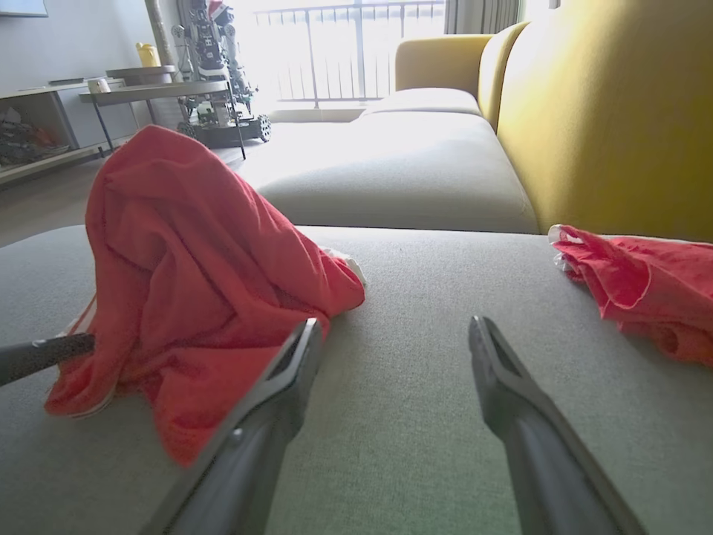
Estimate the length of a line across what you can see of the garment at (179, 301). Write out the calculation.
Physical span ≈ 16.7 cm
Edges: (92, 411), (263, 197)
Apparent span = √((263 − 92)² + (411 − 197)²) = 274 px
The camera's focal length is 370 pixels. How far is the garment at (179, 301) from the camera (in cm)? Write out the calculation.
Distance = focal length × physical span / apparent span = 370 × 16.7 / 274 = 22.6 cm
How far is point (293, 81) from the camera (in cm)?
377.4
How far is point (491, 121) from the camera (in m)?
1.609
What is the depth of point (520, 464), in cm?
7.3
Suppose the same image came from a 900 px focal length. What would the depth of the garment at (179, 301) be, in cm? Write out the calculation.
Distance = focal length × physical span / apparent span = 900 × 16.7 / 274 = 54.9 cm
